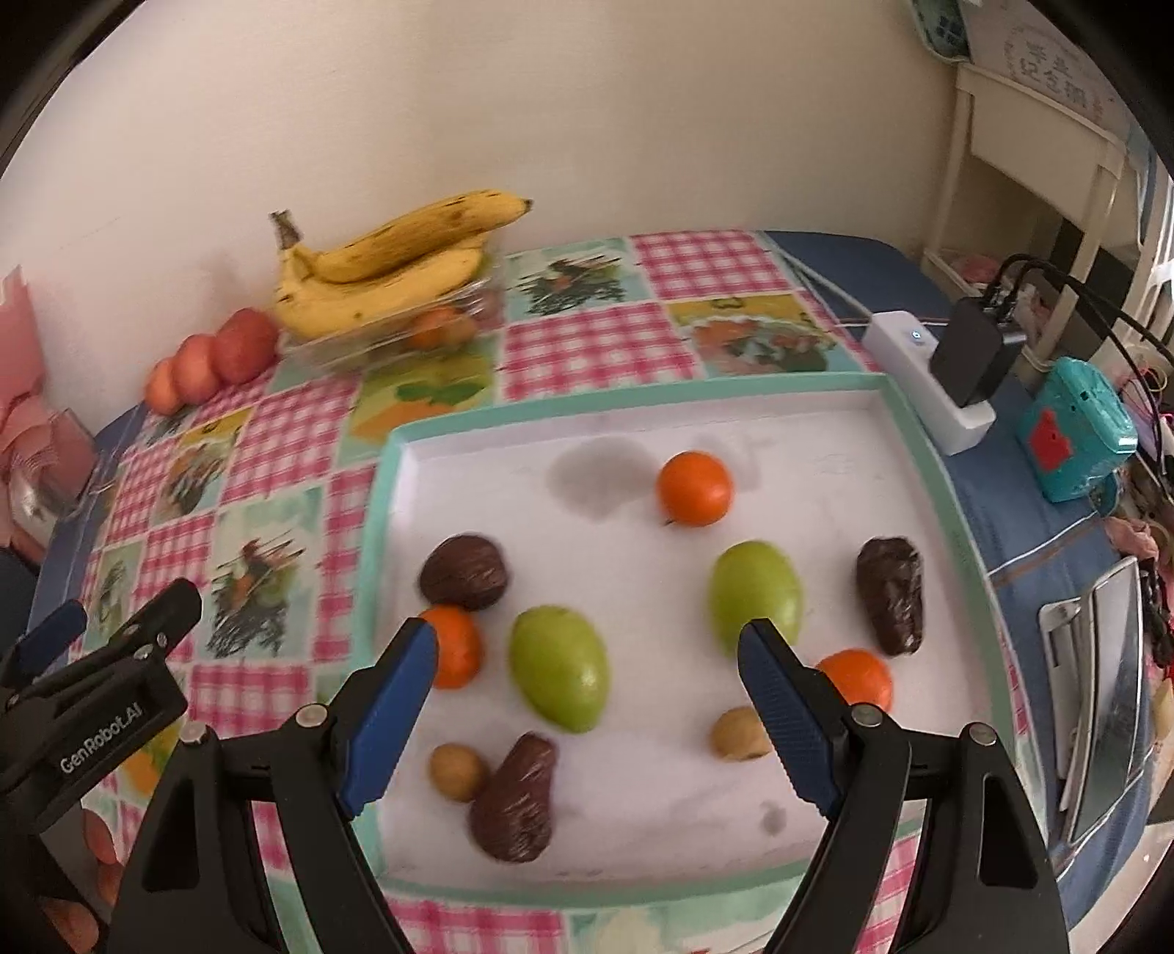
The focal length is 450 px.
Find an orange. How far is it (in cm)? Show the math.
Position in the image: (695, 488)
Opposite edges: (680, 453), (709, 524)
Span in pixels = √((709 - 680)² + (524 - 453)²) = 77 px
True span ≈ 3.4 cm
Depth = focal length · true span / span in pixels = 450 · 3.4 / 77 = 19.9 cm
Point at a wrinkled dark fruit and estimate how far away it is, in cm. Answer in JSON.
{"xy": [886, 564], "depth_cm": 16.0}
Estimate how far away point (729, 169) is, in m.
0.332
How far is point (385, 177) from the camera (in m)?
0.304
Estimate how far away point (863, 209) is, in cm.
35.3
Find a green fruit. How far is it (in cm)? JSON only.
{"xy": [560, 671], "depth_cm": 15.7}
